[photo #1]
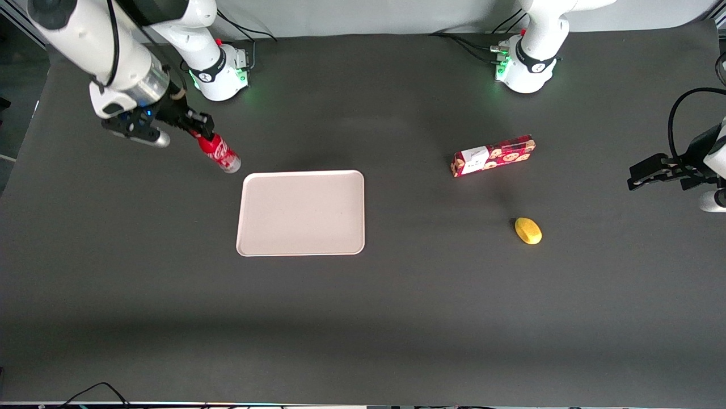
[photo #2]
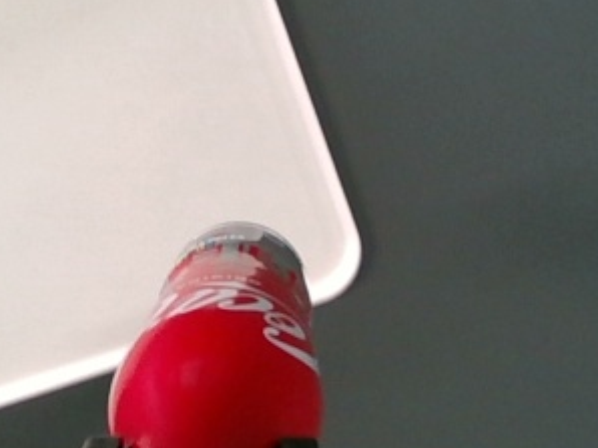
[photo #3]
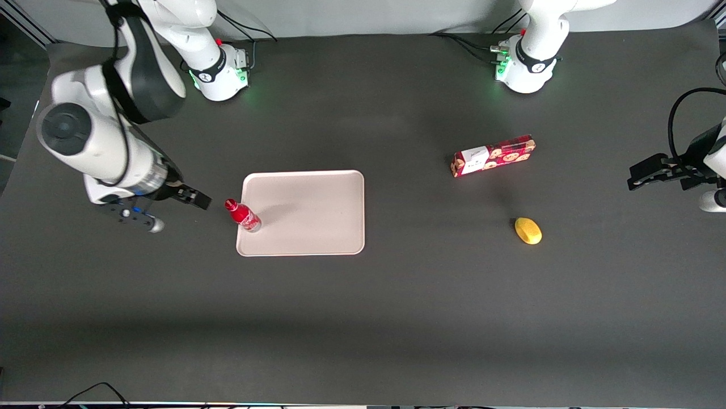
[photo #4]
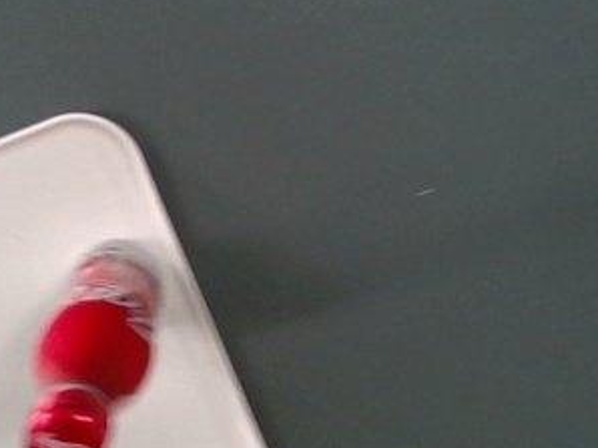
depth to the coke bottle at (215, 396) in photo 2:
15 cm
